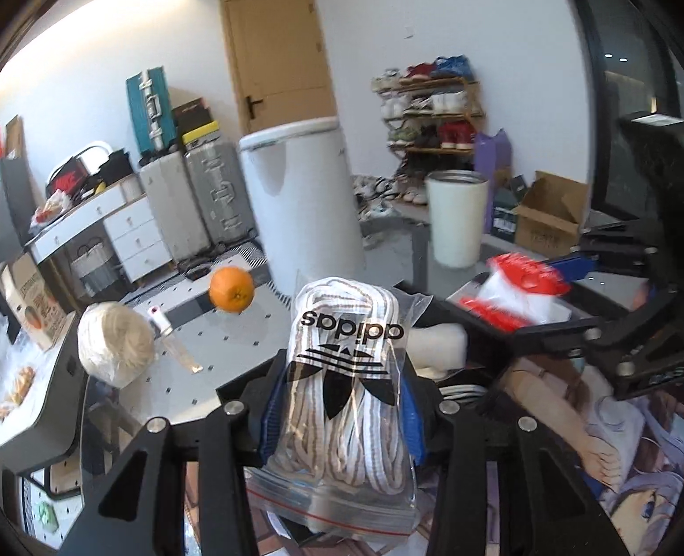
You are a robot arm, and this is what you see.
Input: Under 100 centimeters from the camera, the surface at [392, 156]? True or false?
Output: False.
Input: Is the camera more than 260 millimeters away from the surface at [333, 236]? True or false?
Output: True.
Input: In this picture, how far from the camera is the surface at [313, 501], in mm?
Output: The surface at [313, 501] lies at roughly 77 millimeters from the camera.
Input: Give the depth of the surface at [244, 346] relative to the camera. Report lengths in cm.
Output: From the viewpoint of this photo, the surface at [244, 346] is 30.7 centimeters away.
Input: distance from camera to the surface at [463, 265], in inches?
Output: From the lens, the surface at [463, 265] is about 13.8 inches away.
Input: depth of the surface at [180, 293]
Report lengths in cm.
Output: The surface at [180, 293] sits 135.6 centimeters from the camera.
